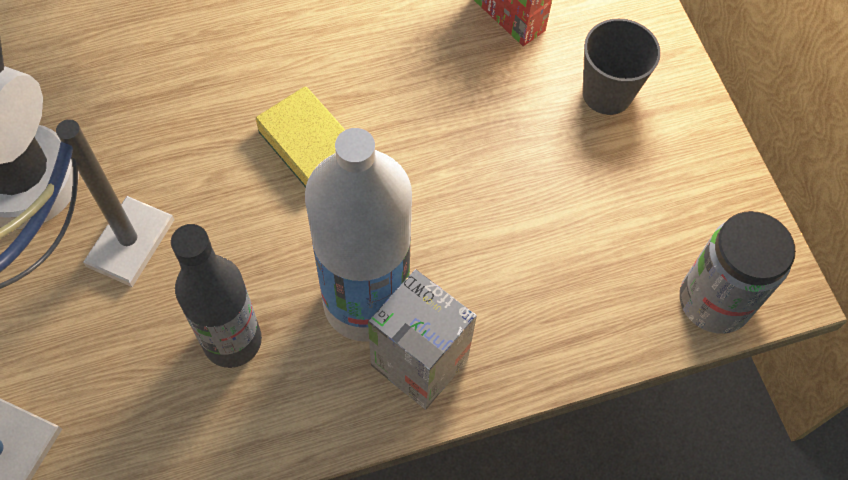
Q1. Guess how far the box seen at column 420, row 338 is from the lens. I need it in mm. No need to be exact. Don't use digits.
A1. eight hundred eighty-four millimetres

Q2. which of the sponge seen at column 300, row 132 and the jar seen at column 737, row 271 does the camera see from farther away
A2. the sponge

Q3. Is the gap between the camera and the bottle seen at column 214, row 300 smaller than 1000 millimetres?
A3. yes

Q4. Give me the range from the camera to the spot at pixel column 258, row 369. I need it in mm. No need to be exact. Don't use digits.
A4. nine hundred ninety-eight millimetres

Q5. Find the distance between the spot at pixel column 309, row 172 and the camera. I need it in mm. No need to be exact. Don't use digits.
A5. one thousand sixty-three millimetres

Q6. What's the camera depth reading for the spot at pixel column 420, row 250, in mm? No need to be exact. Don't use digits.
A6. one thousand fifty-nine millimetres

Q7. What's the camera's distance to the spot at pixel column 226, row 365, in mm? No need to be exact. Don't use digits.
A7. nine hundred ninety-two millimetres

